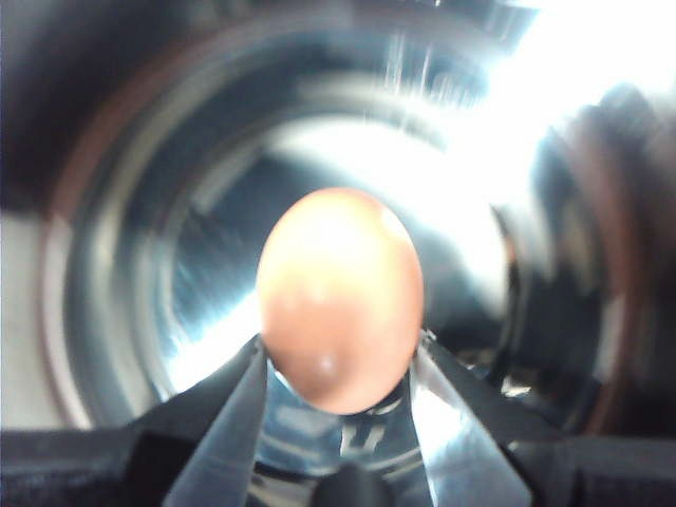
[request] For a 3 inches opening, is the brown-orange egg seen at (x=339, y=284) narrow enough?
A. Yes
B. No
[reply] A
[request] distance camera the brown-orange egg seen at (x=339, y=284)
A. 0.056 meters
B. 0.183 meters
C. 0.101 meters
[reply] C
